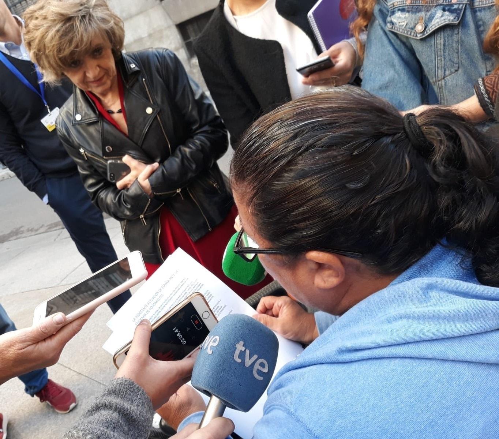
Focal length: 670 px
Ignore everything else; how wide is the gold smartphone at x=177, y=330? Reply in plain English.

2.2 inches, roughly.

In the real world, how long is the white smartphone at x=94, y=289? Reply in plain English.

Roughly 6.0 inches.

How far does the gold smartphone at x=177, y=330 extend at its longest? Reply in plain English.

It comes to about 5.1 inches.

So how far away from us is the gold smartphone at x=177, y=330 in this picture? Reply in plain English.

It's about 30.8 inches away.

